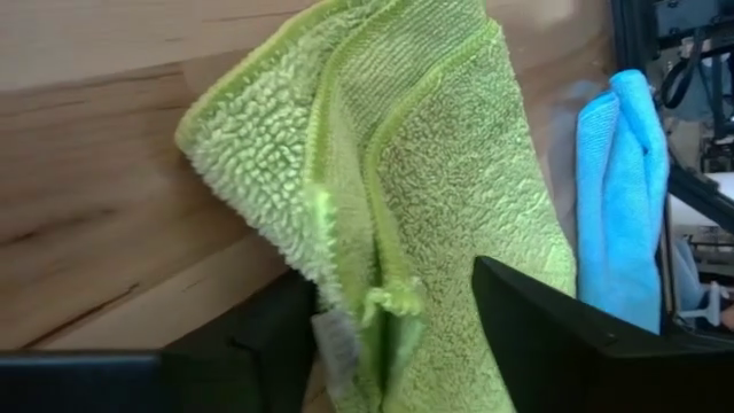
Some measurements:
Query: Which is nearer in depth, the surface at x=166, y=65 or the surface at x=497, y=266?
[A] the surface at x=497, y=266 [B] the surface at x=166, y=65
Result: [B]
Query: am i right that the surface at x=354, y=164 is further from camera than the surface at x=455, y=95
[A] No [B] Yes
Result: [A]
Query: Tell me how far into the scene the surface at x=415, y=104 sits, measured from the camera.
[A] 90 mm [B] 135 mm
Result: [B]
